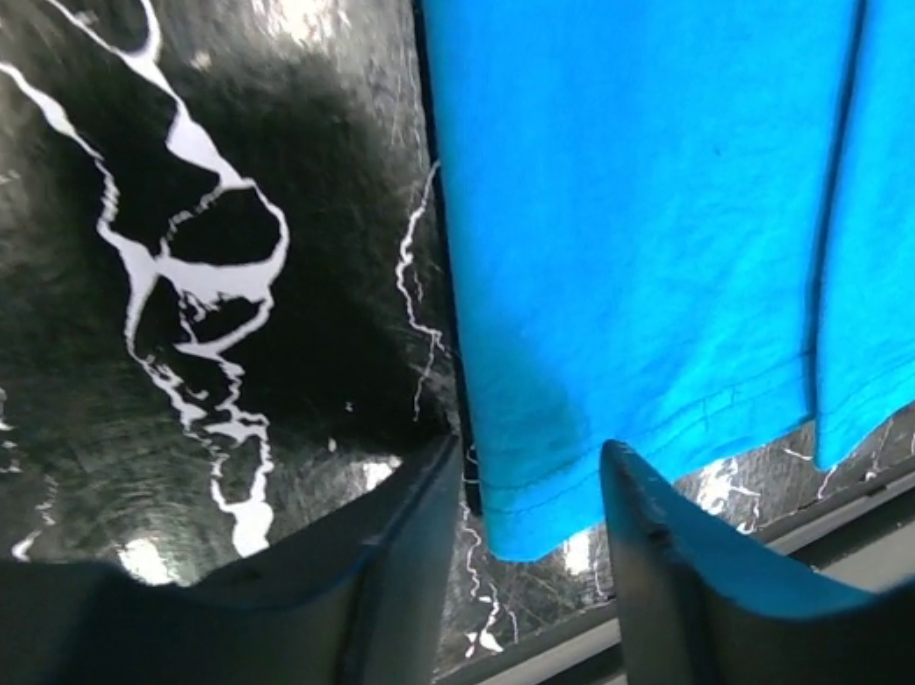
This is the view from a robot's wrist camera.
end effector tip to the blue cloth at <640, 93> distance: 77 mm
